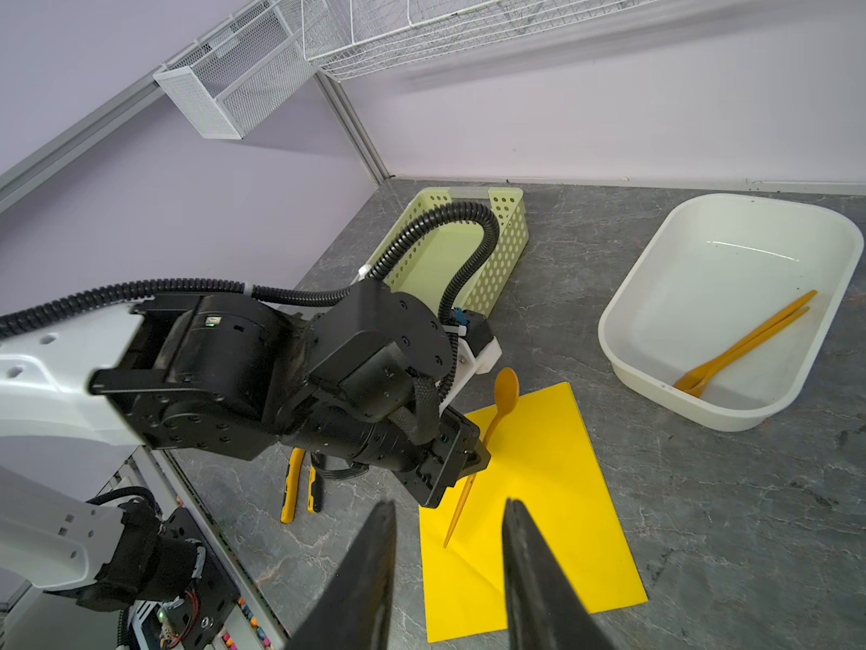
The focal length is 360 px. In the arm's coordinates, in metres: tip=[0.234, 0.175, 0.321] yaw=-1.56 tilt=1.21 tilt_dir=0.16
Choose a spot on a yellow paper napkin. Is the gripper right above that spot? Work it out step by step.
Yellow paper napkin: at (542, 495)
Spot straight below the gripper: (582, 610)
Error right in the picture ≈ -0.019 m
Error up in the picture ≈ 0.089 m
Picture right, in the arm's axes = (cos(yaw), sin(yaw)) = (cos(-1.56), sin(-1.56)) = (0.011, -1.000)
Picture up, in the arm's axes = (-sin(yaw), cos(yaw)) = (1.000, 0.011)
Move = error right * picture right + error up * picture up = -0.019 * (0.011, -1.000) + 0.089 * (1.000, 0.011) = (0.089, 0.020) m
New position = tip + move = (0.234, 0.175) + (0.089, 0.020) = (0.323, 0.195) m
Distance to move = sqrt(0.089^2 + 0.020^2) = 0.091 m
Lined up (within 0.02 m)? 0.091 >= 0.02, so no
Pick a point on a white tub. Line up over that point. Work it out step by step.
White tub: at (709, 414)
Spot straight below the gripper: (582, 610)
Error right in the picture ≈ 0.140 m
Error up in the picture ≈ 0.117 m
Picture right, in the arm's axes = (cos(yaw), sin(yaw)) = (cos(-1.56), sin(-1.56)) = (0.011, -1.000)
Picture up, in the arm's axes = (-sin(yaw), cos(yaw)) = (1.000, 0.011)
Move = error right * picture right + error up * picture up = 0.140 * (0.011, -1.000) + 0.117 * (1.000, 0.011) = (0.119, -0.139) m
New position = tip + move = (0.234, 0.175) + (0.119, -0.139) = (0.353, 0.036) m
Distance to move = sqrt(0.119^2 + (-0.139)^2) = 0.183 m
Lined up before the move (within 0.02 m)? 0.183 >= 0.02, so no
